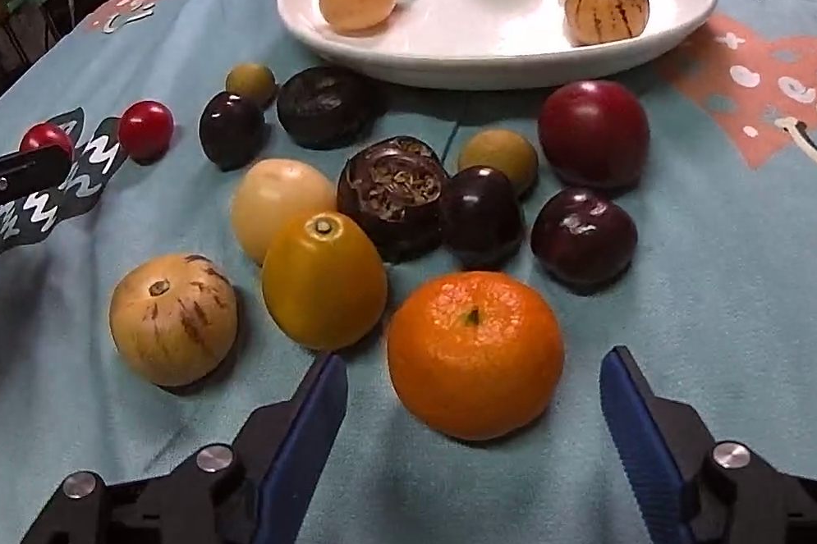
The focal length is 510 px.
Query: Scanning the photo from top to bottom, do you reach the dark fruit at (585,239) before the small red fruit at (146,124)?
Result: No
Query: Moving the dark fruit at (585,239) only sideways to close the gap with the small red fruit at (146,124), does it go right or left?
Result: Left
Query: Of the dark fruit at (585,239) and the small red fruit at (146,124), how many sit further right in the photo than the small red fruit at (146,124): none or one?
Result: One
